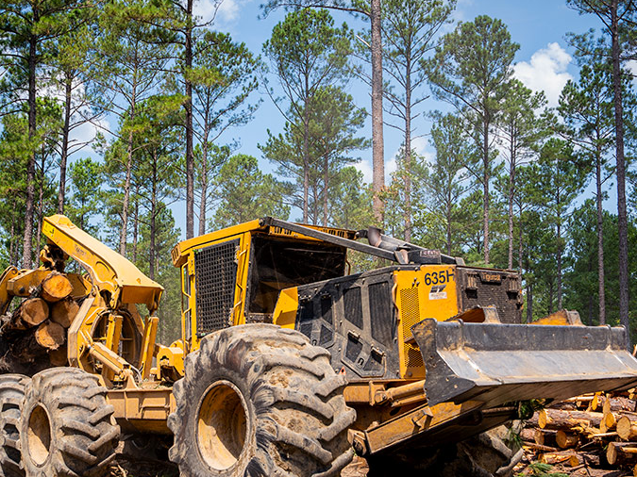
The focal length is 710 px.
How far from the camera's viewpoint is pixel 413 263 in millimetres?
6333

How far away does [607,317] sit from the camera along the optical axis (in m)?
51.0

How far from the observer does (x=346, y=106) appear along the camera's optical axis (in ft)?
138

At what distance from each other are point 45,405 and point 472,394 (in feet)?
17.0

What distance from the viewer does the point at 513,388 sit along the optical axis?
5.00 m

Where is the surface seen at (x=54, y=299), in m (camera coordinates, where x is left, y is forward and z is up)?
(3.86, 9.95, -0.89)

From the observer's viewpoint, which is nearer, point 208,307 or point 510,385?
point 510,385

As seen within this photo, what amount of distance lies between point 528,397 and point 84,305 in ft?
21.5

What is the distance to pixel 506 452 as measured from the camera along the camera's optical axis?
6.95m

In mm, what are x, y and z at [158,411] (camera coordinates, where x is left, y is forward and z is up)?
(1722, 7404, -1858)

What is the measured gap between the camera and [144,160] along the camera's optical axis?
31.6m

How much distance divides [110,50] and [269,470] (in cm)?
2208

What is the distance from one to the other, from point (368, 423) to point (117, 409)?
3316 millimetres

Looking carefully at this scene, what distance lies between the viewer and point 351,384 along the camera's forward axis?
20.1 ft

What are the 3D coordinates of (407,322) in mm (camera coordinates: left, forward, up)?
(-750, 6211, -730)

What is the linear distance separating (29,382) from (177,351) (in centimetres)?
194

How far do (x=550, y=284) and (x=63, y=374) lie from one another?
172ft

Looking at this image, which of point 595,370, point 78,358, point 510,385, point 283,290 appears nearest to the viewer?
point 510,385

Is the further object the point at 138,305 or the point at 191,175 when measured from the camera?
the point at 191,175

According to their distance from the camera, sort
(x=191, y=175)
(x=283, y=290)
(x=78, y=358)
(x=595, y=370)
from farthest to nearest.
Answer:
(x=191, y=175) > (x=78, y=358) > (x=283, y=290) > (x=595, y=370)

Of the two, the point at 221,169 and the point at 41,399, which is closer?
the point at 41,399

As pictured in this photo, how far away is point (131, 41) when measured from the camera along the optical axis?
2488 cm

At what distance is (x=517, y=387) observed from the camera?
16.4ft
